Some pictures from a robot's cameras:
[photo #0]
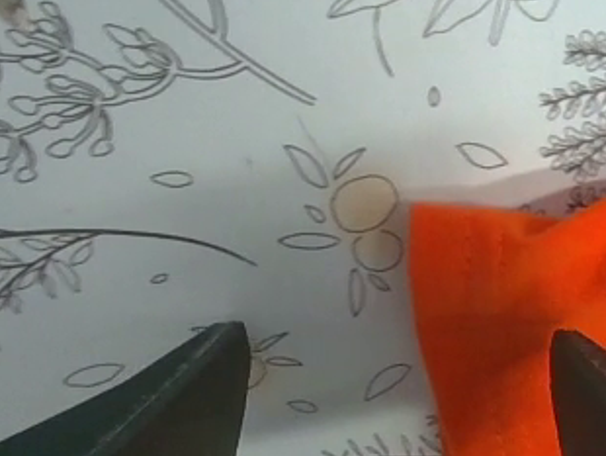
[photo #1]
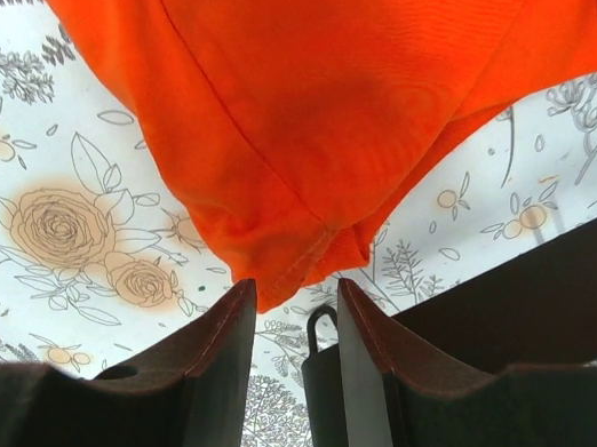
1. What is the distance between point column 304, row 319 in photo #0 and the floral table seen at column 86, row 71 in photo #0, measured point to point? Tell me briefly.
They're about 6.0 cm apart.
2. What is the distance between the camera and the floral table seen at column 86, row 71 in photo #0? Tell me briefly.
It's 13.6 cm away.
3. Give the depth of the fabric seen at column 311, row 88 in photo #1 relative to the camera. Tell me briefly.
The depth is 15.3 cm.
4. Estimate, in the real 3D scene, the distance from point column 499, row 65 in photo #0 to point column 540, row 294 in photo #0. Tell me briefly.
Close to 4.5 cm.
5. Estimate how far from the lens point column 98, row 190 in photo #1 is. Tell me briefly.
I'd estimate 17.9 cm.
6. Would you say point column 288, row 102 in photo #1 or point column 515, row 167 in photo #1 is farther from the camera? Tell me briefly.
Point column 515, row 167 in photo #1, it's more distant.
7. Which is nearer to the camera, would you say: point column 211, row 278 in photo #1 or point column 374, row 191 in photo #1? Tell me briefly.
Point column 374, row 191 in photo #1, I think.
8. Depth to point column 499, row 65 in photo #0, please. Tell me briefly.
Close to 13.9 cm.
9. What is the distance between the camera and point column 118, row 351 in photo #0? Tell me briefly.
Maybe 15.4 cm.
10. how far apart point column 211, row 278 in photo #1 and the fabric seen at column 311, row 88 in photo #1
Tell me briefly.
Around 9.9 cm.
